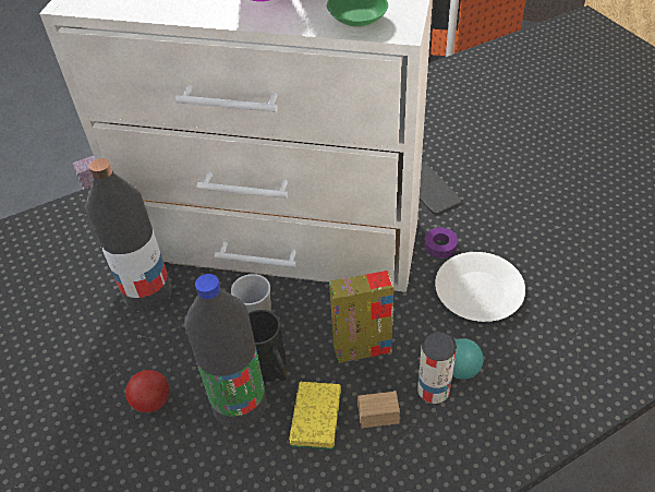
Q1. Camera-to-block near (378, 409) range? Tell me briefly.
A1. 110 centimeters or so.

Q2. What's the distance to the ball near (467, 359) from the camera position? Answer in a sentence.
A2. It's about 113 centimeters away.

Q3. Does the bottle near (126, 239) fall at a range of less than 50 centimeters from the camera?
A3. Nope

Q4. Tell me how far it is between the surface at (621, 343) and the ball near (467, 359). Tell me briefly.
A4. Straight line: 30 centimeters.

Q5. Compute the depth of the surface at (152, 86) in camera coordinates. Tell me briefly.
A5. Roughly 105 centimeters from the viewpoint.

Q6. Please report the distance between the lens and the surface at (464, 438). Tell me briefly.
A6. Looks like 110 centimeters.

